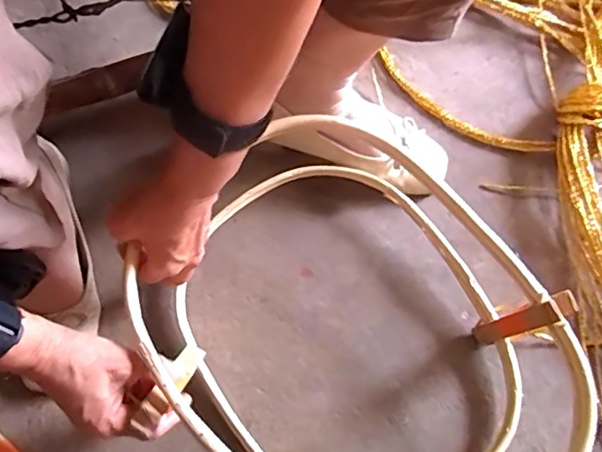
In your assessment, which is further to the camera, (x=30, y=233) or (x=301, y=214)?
(x=301, y=214)

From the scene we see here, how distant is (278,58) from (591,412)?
1.214ft

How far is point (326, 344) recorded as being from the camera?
0.56 metres

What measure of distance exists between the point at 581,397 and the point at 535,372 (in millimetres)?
97

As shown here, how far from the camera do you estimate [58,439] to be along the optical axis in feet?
1.68

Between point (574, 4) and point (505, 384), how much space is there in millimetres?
493

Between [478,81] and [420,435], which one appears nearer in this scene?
[420,435]

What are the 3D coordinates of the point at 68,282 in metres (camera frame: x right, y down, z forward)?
(-0.213, 0.053, 0.513)

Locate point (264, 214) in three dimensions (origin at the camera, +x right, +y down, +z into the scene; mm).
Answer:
(-39, -11, 612)

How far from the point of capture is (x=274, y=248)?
59.5 centimetres

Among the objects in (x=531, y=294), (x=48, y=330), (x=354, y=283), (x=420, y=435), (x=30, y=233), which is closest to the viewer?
(x=30, y=233)

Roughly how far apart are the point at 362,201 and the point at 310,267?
0.09m

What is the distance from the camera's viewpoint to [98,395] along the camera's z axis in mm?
404

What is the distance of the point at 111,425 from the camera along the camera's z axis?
1.341 ft

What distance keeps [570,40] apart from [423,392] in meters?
0.46

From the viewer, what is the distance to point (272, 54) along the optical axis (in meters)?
0.30

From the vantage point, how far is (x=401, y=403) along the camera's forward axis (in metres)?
0.54

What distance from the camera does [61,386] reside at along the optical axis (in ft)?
1.30

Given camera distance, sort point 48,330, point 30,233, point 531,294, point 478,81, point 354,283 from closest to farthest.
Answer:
point 30,233 → point 48,330 → point 531,294 → point 354,283 → point 478,81

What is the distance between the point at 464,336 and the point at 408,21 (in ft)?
0.99

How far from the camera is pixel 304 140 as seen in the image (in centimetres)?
60.1

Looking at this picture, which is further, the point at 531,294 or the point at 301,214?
the point at 301,214

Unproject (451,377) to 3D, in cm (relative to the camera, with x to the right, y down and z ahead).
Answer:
(14.9, 15.0, 54.8)
